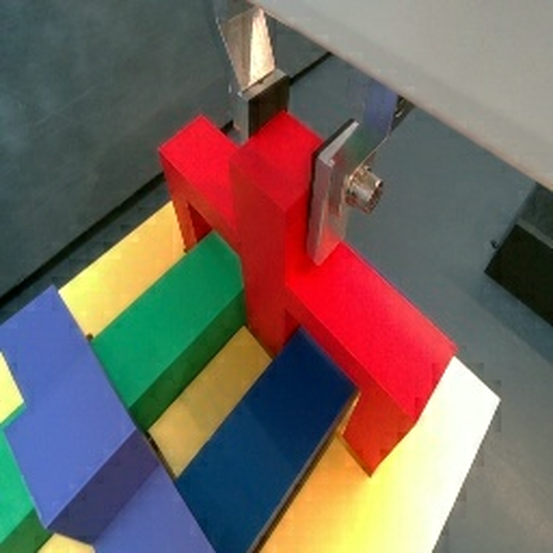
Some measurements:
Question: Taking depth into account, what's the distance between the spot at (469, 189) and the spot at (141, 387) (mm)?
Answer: Around 346 mm, point to point.

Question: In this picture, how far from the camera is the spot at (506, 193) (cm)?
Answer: Depth: 34.8 cm.

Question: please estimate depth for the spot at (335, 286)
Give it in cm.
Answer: It's roughly 13.9 cm from the lens.

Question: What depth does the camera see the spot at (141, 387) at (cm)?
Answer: Somewhere near 16.3 cm.

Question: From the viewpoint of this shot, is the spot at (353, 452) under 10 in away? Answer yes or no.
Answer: Yes.

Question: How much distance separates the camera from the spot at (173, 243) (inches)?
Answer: About 9.4 in from the camera.

